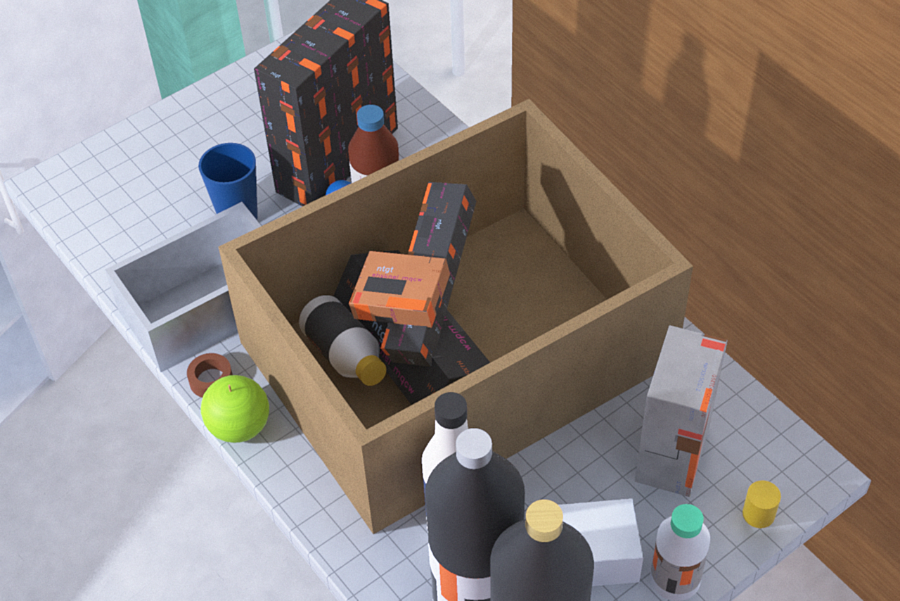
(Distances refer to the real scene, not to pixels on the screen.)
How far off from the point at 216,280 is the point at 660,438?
0.580 metres

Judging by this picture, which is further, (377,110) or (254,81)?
(254,81)

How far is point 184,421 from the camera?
2616mm

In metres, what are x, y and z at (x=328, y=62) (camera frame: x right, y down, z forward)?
(-0.139, -0.272, 1.665)

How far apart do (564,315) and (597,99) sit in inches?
25.72

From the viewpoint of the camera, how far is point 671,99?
2.079 meters

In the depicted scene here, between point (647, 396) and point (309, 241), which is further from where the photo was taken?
point (309, 241)

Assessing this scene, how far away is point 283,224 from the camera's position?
1558 millimetres

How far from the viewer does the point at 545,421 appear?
155.9 centimetres

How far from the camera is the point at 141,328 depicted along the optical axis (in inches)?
63.65

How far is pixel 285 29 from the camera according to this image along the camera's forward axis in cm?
326.6

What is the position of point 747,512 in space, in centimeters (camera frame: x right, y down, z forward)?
(30.8, 21.9, 149.9)

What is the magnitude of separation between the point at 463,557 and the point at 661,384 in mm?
284

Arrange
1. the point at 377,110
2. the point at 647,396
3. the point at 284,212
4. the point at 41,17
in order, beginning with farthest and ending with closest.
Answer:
the point at 41,17
the point at 284,212
the point at 377,110
the point at 647,396

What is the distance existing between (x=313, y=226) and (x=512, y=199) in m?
0.289

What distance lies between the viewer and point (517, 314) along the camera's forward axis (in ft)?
5.530

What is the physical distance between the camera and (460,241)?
158.4 centimetres
